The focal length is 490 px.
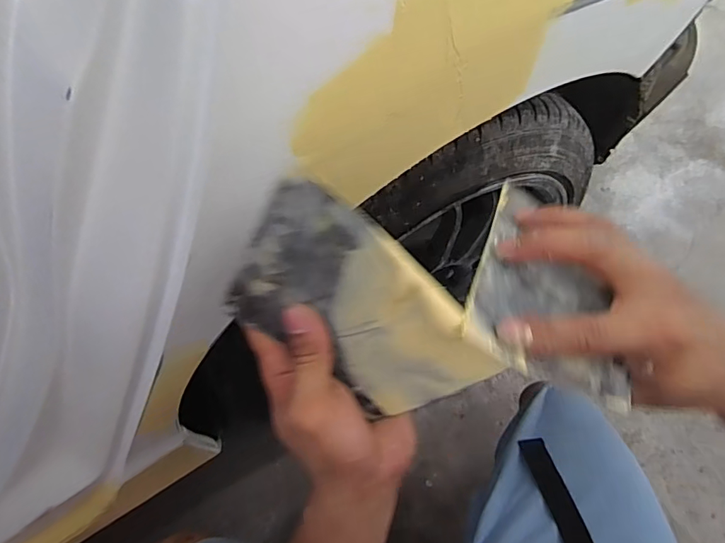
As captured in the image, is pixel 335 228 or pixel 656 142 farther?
pixel 656 142

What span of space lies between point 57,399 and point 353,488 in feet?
1.177

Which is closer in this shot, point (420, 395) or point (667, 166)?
point (420, 395)

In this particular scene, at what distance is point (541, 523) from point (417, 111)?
49.1cm

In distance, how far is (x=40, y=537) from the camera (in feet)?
1.951

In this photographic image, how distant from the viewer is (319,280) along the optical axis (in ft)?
0.855

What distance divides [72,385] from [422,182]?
37.8 centimetres

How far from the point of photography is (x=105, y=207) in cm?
32.1

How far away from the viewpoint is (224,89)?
24.4 centimetres

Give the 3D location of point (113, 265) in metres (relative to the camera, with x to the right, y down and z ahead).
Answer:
(-0.177, -0.004, 0.347)

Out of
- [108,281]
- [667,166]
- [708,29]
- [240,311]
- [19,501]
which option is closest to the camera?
[240,311]

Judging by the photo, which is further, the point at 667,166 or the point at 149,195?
the point at 667,166

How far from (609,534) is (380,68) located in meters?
0.561

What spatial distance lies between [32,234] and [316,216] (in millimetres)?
300

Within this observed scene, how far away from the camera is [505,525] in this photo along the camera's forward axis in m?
0.567

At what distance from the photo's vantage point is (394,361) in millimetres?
264

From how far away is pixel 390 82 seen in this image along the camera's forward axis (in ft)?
0.958

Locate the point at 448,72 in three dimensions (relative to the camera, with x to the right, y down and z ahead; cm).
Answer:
(5.5, -12.8, 31.3)

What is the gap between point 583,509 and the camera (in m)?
0.569

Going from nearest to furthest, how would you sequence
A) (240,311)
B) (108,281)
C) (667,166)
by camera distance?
(240,311) < (108,281) < (667,166)

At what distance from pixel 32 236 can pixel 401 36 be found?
342 mm

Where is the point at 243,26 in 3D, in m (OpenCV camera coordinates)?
(-0.056, -0.114, 0.227)

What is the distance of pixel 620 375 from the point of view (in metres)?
0.257
